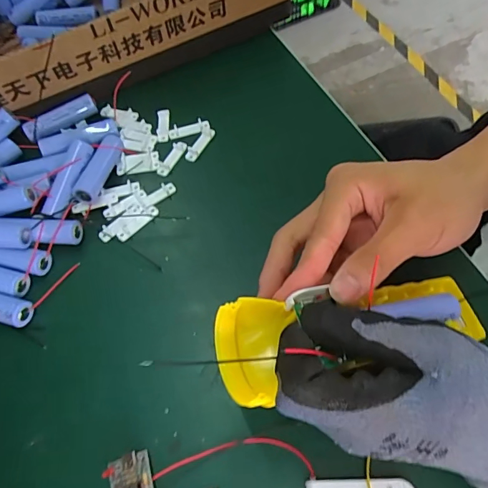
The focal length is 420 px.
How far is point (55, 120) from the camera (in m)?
0.366
